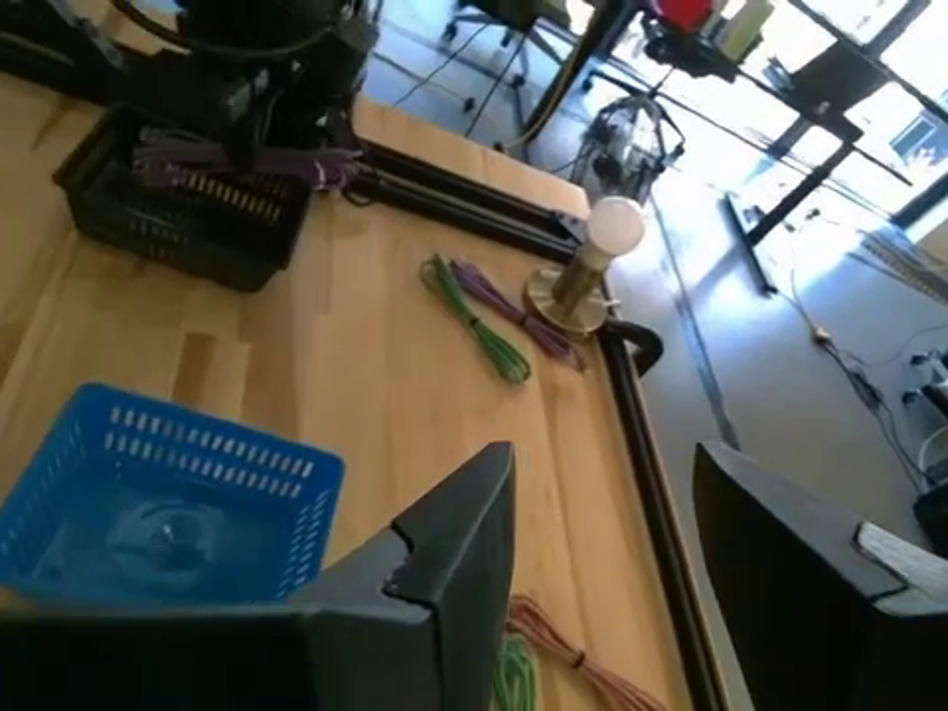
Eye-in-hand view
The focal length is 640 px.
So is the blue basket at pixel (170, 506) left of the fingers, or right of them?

Left.

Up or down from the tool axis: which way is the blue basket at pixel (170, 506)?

Down.

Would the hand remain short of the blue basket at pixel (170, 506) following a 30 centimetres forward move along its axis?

No.

